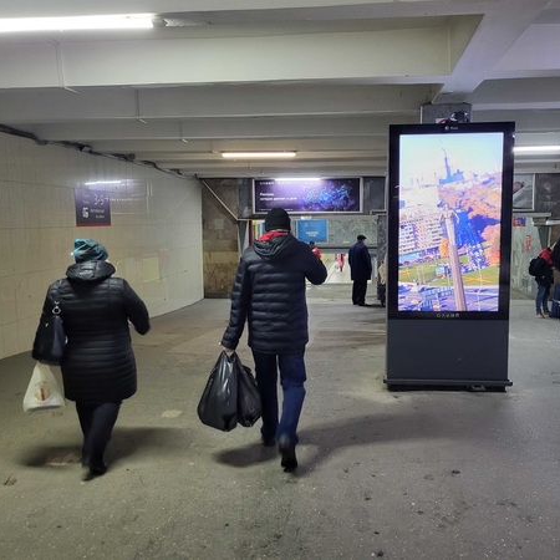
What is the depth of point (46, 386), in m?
3.595
